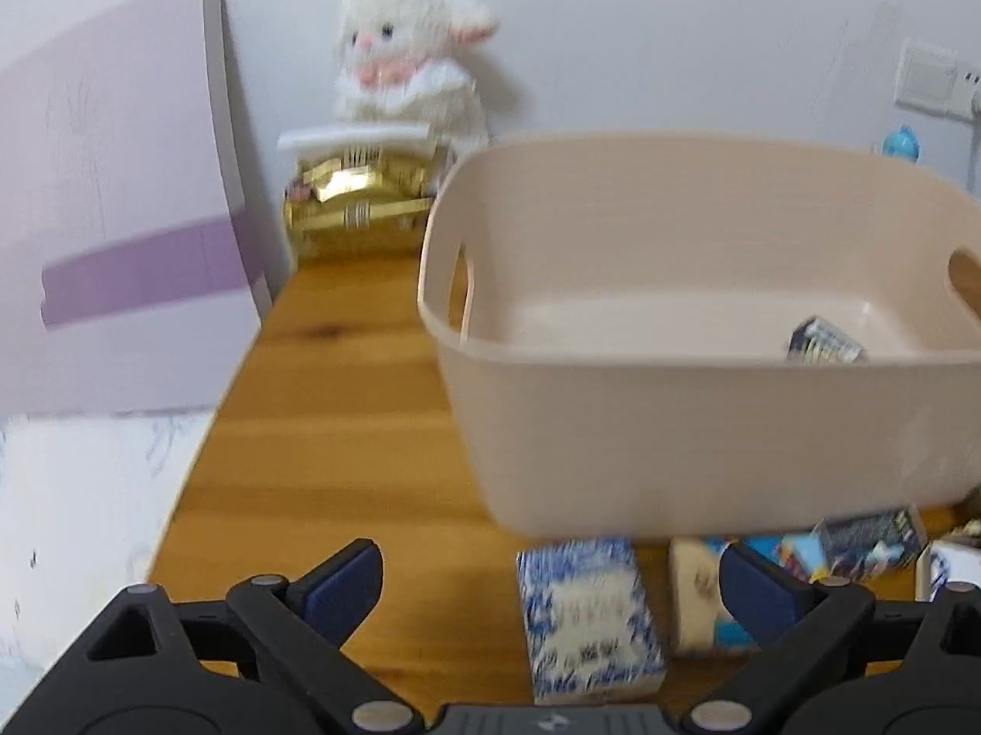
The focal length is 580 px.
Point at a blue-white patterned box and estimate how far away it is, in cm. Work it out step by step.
Location: (588, 630)
Endpoints: (524, 632), (652, 613)
Size in the image = √((652 - 524)² + (632 - 613)²) = 129 px
Real size ≈ 4.8 cm
Depth = focal length × real size / size in the image = 580 × 4.8 / 129 = 21.6 cm
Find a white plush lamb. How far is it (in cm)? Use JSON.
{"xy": [407, 54], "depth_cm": 43.1}
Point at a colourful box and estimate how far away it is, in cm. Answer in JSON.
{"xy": [700, 595], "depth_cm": 20.9}
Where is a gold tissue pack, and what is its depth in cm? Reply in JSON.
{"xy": [356, 205], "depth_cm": 41.6}
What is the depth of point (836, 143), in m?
0.60
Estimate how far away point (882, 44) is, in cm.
50.0
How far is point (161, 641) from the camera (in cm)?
6.8
